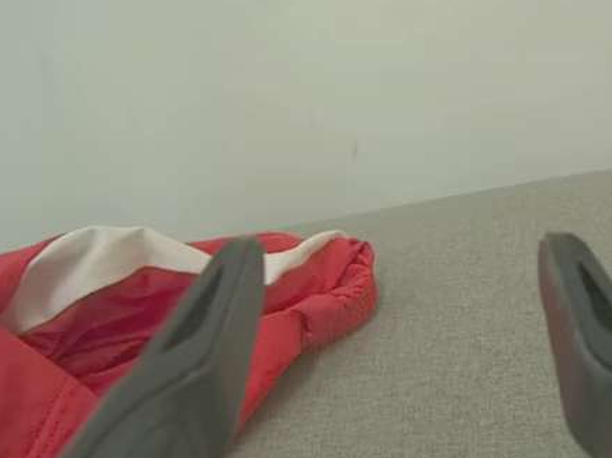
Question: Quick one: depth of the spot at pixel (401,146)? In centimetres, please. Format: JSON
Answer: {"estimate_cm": 65.4}

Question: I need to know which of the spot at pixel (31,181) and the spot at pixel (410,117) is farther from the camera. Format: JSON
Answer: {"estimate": "spot at pixel (31,181)"}

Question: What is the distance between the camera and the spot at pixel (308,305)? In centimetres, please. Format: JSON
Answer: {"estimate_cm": 32.3}

